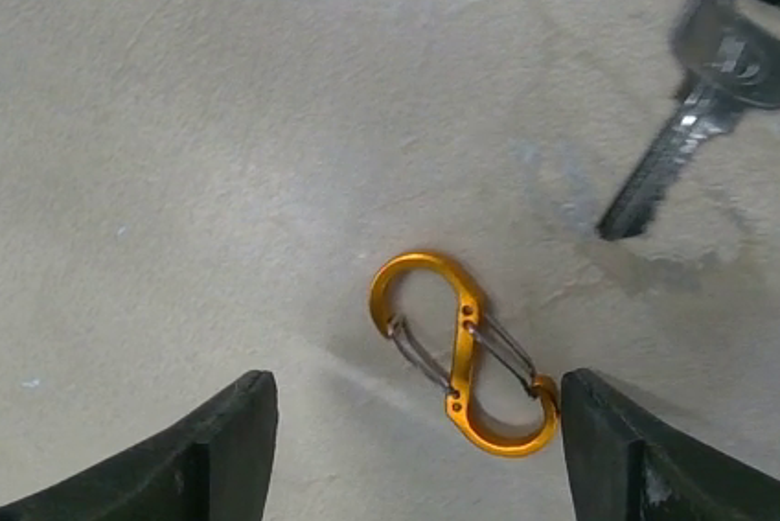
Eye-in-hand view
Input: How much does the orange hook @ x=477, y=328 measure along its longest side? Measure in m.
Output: approx. 0.052 metres
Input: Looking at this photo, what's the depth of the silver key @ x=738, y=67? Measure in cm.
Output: approx. 12.2 centimetres
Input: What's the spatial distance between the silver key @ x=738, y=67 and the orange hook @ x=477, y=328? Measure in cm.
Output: approx. 6.9 centimetres
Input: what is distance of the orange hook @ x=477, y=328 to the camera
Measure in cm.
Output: approx. 15.2 centimetres
